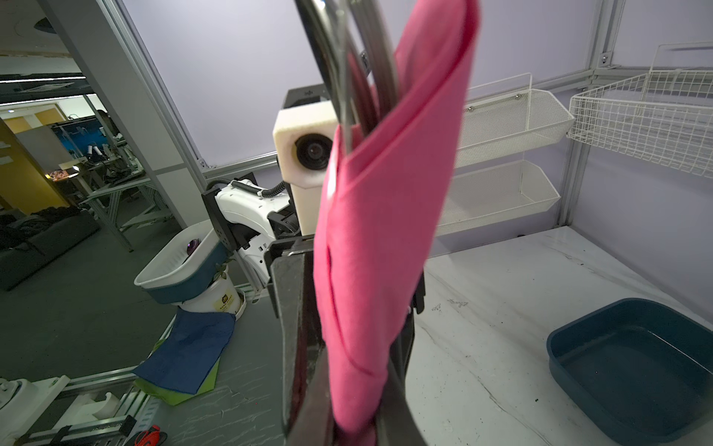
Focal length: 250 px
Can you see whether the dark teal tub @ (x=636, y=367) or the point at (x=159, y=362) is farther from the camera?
The point at (x=159, y=362) is more distant.
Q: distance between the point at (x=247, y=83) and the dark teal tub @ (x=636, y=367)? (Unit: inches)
36.8 in
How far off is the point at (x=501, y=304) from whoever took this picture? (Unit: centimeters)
60.2 cm.
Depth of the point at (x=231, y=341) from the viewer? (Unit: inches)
Close to 27.5 in.
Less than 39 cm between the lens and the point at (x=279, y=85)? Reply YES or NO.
NO
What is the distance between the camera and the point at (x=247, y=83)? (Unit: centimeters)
58.7 cm.
